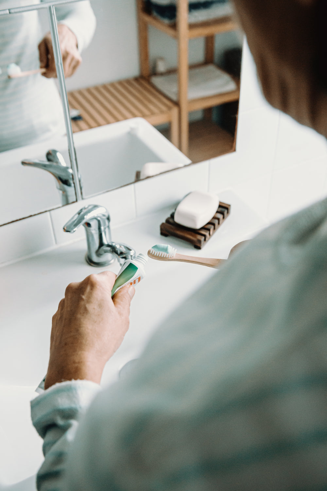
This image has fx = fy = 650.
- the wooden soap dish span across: 7.2 cm
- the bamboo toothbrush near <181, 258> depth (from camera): 90.3 cm
